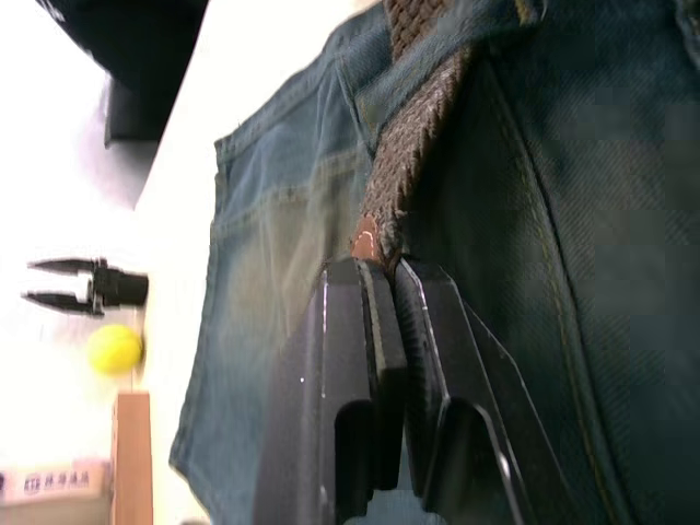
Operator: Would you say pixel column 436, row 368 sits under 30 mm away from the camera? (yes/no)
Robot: no
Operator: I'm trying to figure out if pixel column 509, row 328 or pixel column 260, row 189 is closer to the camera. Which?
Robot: pixel column 509, row 328
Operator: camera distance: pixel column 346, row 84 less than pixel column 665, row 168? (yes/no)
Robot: no
